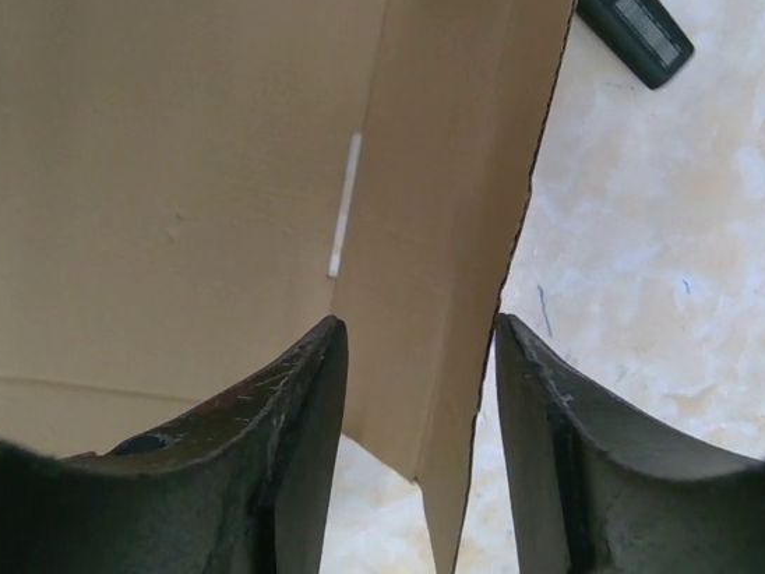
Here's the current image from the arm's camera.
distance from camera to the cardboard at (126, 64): 0.22 metres
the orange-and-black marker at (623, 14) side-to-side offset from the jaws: Right 0.08 metres
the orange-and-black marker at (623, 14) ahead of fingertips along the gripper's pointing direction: 0.13 metres
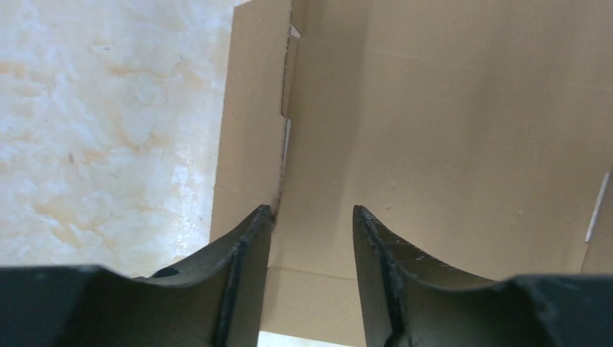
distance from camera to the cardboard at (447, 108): 0.24 metres
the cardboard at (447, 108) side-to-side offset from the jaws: Right 0.10 metres
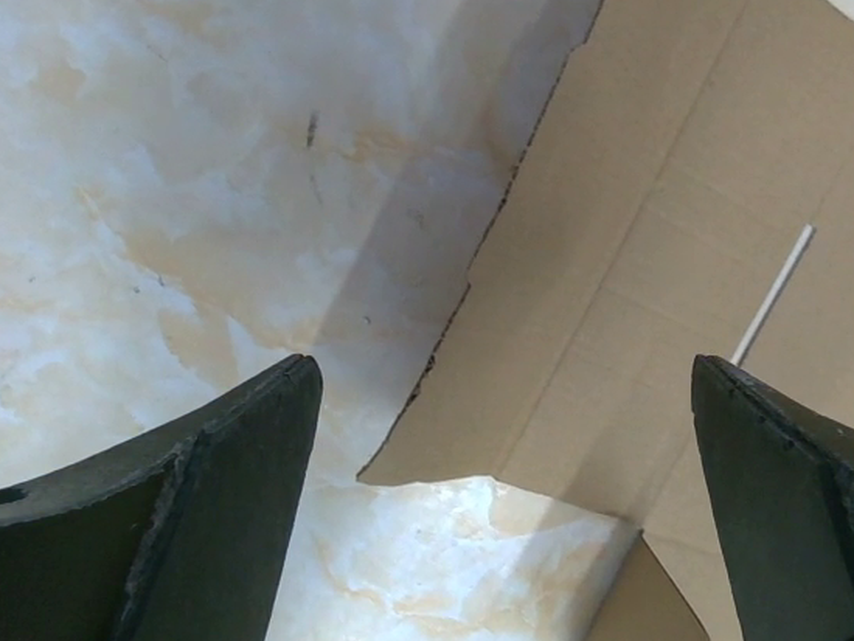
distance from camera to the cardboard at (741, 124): 0.21 metres
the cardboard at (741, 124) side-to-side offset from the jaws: Right 0.07 metres
